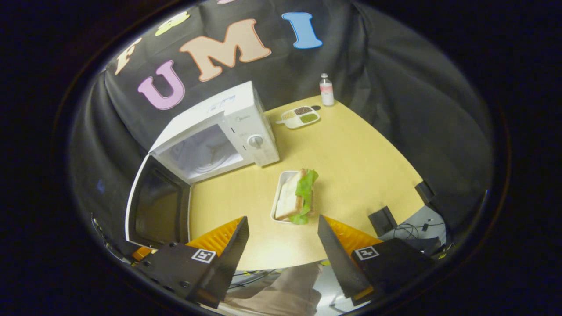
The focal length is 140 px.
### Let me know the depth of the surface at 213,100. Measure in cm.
41.1

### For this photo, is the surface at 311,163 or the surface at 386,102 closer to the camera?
surface at 311,163

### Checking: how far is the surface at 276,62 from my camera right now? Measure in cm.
50.8

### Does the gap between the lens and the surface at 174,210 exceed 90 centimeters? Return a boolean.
False

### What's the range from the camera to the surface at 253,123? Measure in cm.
33.8

